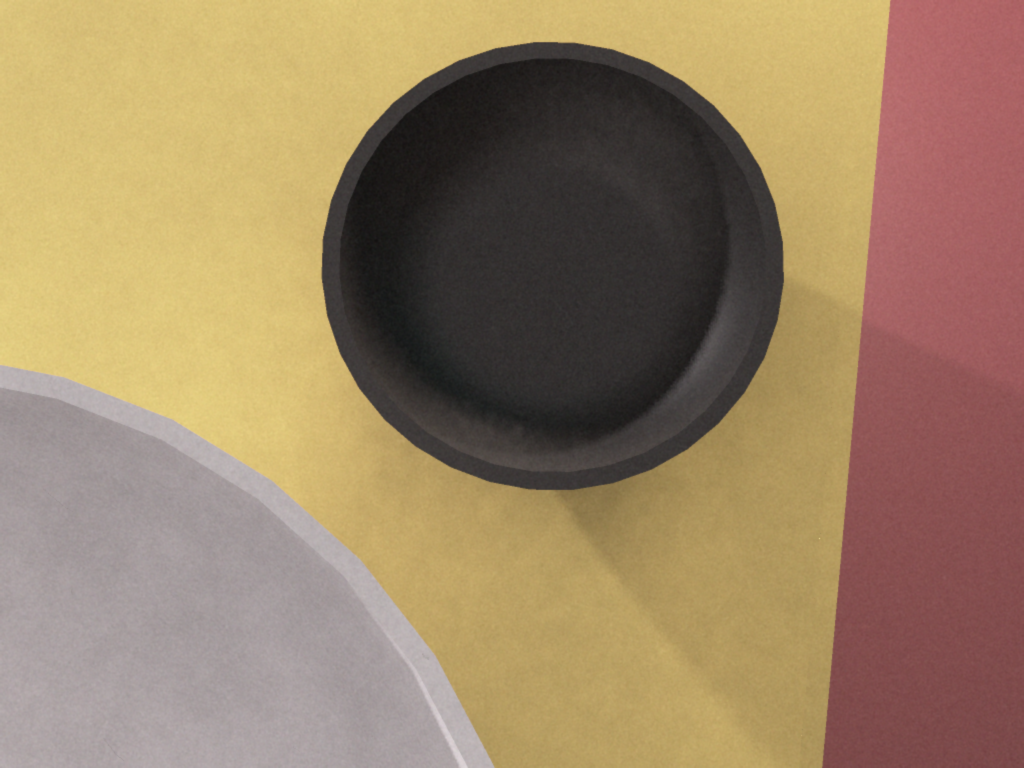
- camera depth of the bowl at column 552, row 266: 9.9 inches
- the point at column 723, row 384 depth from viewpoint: 9.1 inches
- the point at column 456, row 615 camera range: 9.6 inches
